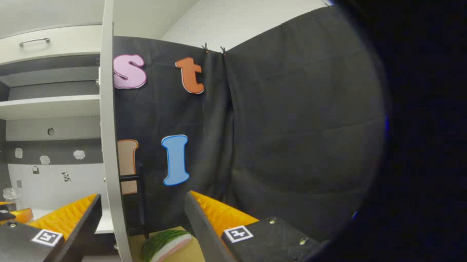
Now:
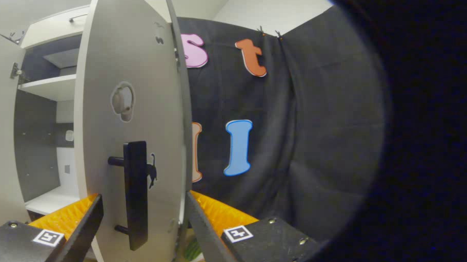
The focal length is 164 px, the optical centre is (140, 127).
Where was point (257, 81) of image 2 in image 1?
[193, 98]
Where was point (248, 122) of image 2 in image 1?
[184, 137]
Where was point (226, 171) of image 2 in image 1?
[165, 181]
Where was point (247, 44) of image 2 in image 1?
[187, 62]
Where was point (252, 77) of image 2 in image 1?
[189, 94]
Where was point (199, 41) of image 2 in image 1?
[140, 62]
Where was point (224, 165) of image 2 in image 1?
[162, 176]
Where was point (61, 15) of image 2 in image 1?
[12, 37]
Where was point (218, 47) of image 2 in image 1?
[158, 67]
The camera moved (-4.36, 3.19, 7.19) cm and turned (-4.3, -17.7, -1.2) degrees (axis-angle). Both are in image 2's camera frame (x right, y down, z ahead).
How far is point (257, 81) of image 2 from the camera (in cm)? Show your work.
In image 1: (193, 98)
Lens distortion: too large to triangulate
Estimated depth: about 66.4 cm
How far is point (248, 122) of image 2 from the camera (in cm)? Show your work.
In image 1: (184, 137)
Lens distortion: too large to triangulate
Estimated depth: about 68.0 cm
